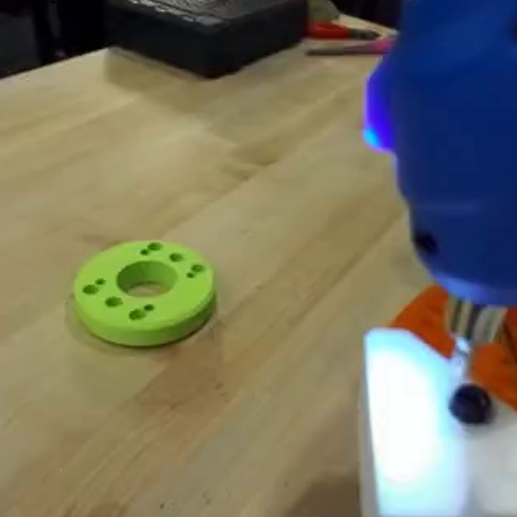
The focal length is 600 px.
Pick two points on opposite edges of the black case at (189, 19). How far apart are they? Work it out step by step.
True size ~ 23.5 cm
Opposite edges: (108, 0), (291, 44)
Size in the image = sqrt((291 - 108)**2 + (44 - 0)**2) = 188 px
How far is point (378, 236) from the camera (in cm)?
49.9
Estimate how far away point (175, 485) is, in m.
0.300
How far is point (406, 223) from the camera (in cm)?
52.3
